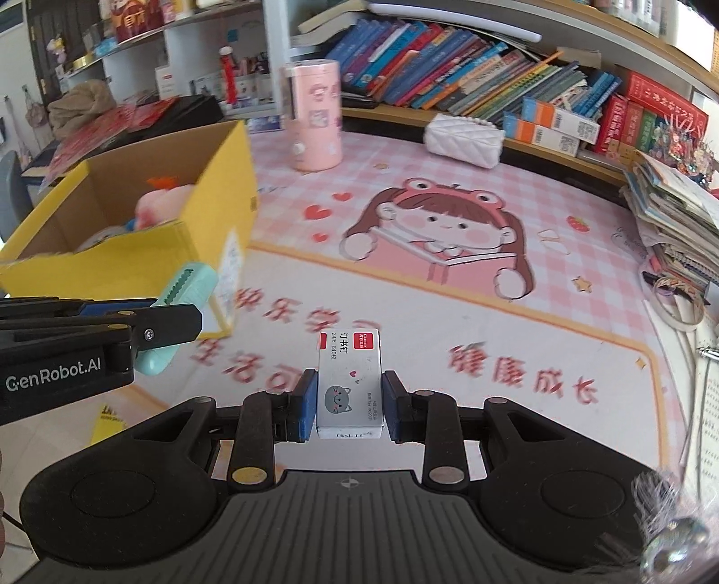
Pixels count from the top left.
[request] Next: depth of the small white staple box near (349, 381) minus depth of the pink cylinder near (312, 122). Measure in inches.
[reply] My estimate is -11.1 inches.
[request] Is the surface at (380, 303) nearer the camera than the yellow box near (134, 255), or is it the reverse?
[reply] Closer: the yellow box near (134, 255)
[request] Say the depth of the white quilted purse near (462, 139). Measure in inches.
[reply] 18.1 inches from the camera.
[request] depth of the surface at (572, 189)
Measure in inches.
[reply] Somewhere near 18.4 inches.
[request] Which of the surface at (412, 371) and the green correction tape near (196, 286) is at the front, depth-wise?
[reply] The green correction tape near (196, 286) is nearer the lens.
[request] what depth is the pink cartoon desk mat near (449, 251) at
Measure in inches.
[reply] Roughly 13.6 inches.
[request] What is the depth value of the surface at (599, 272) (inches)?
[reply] 12.7 inches.
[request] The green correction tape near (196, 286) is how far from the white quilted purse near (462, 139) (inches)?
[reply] It comes to 18.1 inches.
